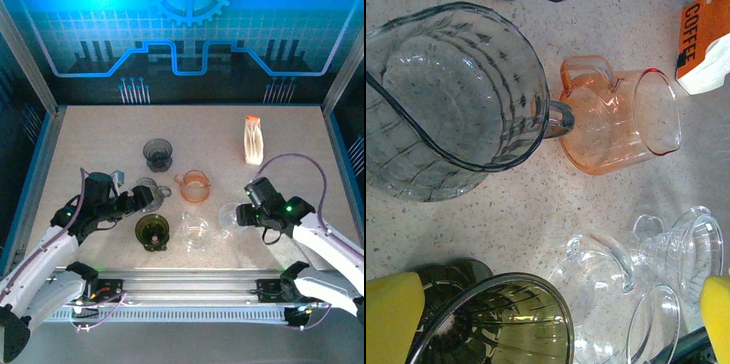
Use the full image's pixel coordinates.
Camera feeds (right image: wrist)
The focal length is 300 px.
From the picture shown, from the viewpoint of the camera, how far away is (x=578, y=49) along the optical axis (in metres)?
0.311

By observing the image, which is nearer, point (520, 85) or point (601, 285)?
point (520, 85)

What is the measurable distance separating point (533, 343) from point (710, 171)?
0.480 m

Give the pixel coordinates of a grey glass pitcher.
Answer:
(443, 99)

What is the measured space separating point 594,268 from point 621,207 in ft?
0.270

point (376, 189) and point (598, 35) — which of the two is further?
point (598, 35)

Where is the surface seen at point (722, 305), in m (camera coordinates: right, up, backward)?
(0.048, -0.034, -0.079)

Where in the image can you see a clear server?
(609, 296)

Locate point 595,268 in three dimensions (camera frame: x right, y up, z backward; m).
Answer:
(0.053, -0.095, -0.326)

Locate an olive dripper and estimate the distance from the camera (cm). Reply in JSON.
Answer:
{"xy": [496, 322], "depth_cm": 20.8}

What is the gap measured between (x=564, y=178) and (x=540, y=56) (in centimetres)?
11.9

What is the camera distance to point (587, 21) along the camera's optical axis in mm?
322

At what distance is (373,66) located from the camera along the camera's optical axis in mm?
119

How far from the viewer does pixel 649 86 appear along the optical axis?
245 millimetres

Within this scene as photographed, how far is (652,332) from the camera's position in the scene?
40.0 centimetres

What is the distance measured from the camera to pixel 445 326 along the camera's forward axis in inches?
8.62

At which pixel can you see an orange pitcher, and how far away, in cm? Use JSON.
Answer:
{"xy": [621, 122], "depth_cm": 24.1}

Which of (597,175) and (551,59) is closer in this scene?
(551,59)

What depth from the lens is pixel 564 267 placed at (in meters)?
0.297

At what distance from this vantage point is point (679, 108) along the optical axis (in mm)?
458

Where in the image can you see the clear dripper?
[689,251]

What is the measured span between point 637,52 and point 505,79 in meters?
0.265
